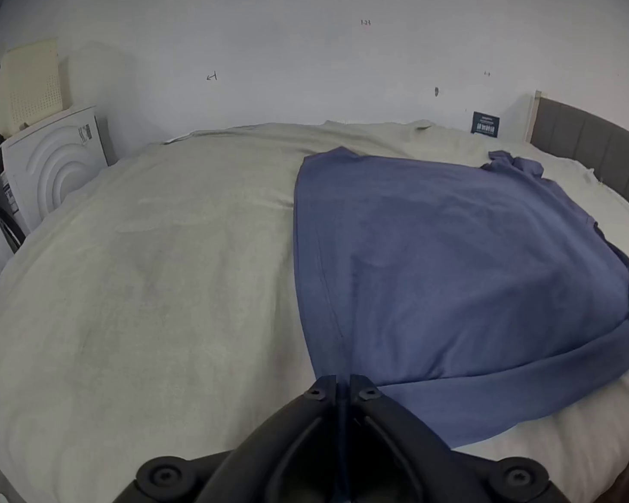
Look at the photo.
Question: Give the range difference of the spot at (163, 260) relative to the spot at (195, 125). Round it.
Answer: -73 centimeters.

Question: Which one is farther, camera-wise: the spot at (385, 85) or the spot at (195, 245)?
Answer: The spot at (385, 85).

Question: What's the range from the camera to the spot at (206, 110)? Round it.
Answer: 93 centimeters.

